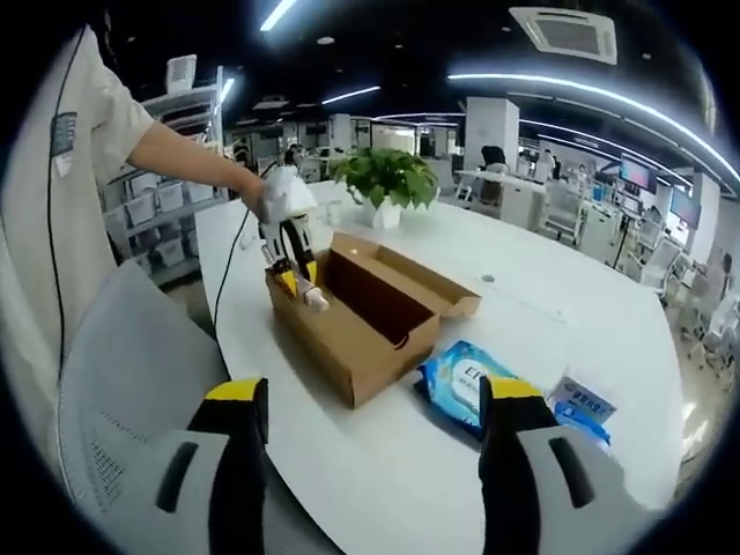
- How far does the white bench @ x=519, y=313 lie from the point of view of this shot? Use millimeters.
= 455
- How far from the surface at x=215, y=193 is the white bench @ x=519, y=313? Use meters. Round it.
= 2.60
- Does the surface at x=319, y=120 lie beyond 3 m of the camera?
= Yes
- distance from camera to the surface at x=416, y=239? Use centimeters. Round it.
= 80
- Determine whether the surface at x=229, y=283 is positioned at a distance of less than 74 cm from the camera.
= Yes
